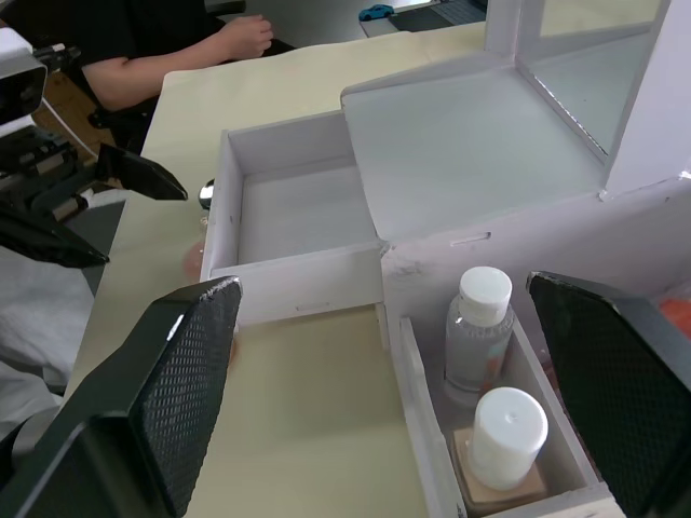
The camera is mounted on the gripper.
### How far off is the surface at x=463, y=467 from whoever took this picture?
Roughly 186 millimetres from the viewpoint.

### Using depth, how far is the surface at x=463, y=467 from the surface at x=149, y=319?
About 166 millimetres apart.

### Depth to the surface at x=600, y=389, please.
It's 75 millimetres away.

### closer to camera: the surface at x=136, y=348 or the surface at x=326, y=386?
Looks like the surface at x=136, y=348.

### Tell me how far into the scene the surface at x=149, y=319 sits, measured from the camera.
Somewhere near 70 millimetres.

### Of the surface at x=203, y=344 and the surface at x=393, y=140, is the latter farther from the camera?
yes

